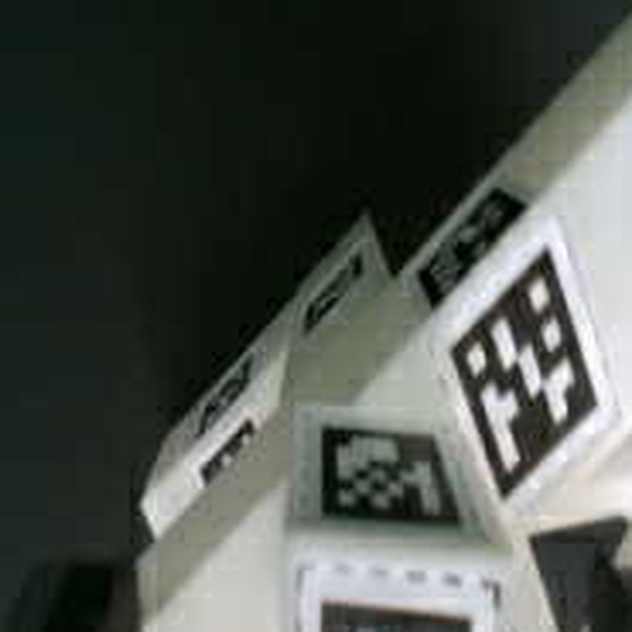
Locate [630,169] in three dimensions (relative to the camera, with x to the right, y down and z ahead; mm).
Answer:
(57, -15, 97)

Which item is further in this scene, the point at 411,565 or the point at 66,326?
the point at 66,326

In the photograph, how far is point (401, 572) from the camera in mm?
71

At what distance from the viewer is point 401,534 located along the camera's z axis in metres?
0.07

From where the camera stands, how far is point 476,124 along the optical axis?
0.19 meters

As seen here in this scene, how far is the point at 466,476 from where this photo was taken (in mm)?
87

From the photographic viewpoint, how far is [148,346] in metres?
0.21

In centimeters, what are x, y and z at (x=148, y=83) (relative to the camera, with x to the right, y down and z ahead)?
(-5.9, -4.6, 19.3)

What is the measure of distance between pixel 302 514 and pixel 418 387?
3.4 cm

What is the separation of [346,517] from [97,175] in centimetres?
15.5

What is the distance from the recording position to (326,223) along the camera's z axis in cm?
19.8

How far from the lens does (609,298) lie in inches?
3.92

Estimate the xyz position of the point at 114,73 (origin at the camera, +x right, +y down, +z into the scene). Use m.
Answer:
(-0.071, -0.048, 0.193)

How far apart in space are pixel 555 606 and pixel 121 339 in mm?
181

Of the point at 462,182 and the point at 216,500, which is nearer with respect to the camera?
the point at 216,500

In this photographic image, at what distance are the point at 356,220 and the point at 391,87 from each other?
29 millimetres

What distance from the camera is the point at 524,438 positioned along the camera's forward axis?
10.2 centimetres

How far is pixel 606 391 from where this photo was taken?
10.1 cm

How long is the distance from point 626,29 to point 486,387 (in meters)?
0.06

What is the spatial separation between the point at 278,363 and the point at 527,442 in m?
0.09

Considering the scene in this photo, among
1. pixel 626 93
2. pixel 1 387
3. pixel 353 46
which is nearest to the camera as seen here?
pixel 626 93

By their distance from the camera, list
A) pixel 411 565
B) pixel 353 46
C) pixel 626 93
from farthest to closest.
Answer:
1. pixel 353 46
2. pixel 626 93
3. pixel 411 565

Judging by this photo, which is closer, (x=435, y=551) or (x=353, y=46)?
(x=435, y=551)
